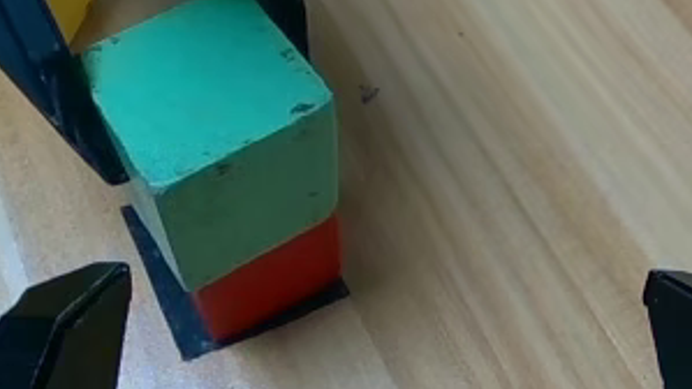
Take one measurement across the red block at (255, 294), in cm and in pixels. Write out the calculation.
Actual size ≈ 4.1 cm
Opposite edges: (204, 323), (341, 246)
Size in the image = √((341 − 204)² + (323 − 246)²) = 157 px
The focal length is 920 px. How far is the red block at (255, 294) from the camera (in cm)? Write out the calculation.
Distance = focal length × actual size / size in the image = 920 × 4.1 / 157 = 24.0 cm
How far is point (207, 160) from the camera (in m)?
0.173
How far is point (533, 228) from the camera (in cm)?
26.3
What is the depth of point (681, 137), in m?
0.275
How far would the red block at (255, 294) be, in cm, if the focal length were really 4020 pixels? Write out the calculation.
Distance = focal length × actual size / size in the image = 4020 × 4.1 / 157 = 105.0 cm
